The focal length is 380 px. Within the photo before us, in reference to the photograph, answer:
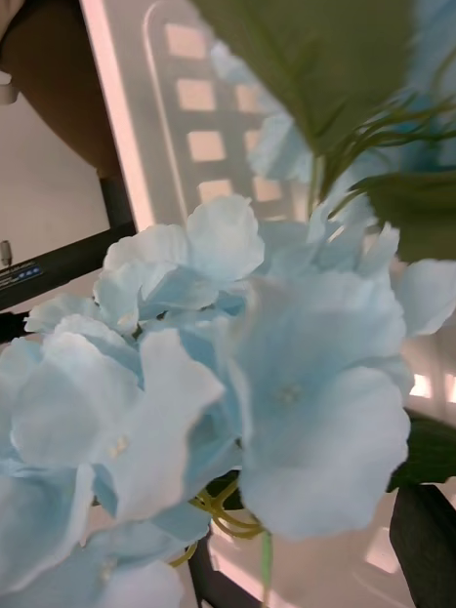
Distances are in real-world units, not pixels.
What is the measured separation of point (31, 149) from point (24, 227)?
1.106ft

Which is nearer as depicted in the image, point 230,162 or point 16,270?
point 230,162

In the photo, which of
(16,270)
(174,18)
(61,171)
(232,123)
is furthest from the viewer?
(61,171)

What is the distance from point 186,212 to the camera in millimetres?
191

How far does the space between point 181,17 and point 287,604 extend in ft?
0.94

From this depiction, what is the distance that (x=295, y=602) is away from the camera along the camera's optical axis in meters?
0.18

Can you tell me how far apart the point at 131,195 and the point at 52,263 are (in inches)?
11.32

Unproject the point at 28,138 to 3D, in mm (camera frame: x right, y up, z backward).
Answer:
(-835, 697, -1587)

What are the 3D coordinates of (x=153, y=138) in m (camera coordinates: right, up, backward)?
(-0.035, 0.078, -0.179)

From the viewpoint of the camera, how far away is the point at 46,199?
1.62 meters

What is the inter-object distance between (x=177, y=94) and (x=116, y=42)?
0.03m

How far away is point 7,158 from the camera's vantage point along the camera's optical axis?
1.52 m

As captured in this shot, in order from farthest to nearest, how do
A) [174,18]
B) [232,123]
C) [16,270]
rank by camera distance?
[16,270], [232,123], [174,18]

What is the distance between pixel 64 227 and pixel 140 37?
1669 mm

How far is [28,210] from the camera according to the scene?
1568 mm

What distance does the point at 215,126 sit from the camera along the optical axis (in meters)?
0.20

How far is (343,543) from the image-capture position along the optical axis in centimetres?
20.2

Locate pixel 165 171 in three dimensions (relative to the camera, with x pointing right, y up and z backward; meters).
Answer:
(-0.030, 0.064, -0.184)

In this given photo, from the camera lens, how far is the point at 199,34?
0.19 meters

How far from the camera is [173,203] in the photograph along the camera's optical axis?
0.613ft

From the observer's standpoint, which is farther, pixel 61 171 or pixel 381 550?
pixel 61 171

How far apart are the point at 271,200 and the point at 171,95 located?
0.262ft

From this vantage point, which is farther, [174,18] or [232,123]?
[232,123]
